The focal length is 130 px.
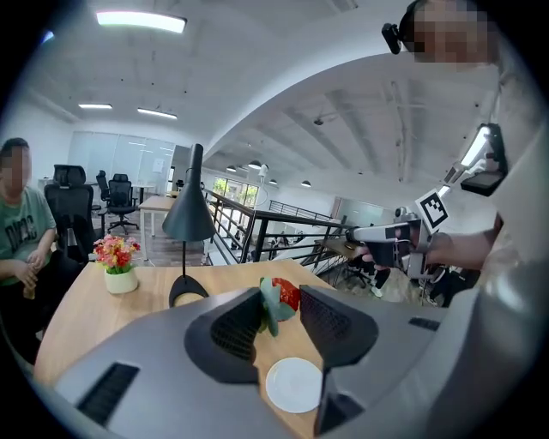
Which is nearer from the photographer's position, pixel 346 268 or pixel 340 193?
pixel 346 268

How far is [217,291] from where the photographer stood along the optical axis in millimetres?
459

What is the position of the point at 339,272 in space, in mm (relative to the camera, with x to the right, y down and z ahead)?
(1371, 1106, 2557)

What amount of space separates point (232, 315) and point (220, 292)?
49.5 centimetres

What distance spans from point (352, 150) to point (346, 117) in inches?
63.82

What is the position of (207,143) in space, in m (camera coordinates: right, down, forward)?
(-2.594, -2.936, 4.091)

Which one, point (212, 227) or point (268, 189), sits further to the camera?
point (268, 189)

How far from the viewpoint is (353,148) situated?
11.439 feet

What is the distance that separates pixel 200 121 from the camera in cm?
352.8

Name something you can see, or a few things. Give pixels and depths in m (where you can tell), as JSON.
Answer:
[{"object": "plate", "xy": [295, 385]}, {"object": "red strawberry", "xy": [286, 293], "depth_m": 0.099}]

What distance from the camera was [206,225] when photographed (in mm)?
305

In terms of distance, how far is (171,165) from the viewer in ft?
11.815

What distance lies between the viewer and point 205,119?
341.3 cm

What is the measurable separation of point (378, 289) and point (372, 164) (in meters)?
4.186

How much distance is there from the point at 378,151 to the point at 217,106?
491.8cm

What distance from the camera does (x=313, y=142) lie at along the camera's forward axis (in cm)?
396.7

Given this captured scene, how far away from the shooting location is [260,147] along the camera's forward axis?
5172 millimetres

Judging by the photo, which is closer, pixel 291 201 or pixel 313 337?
pixel 313 337
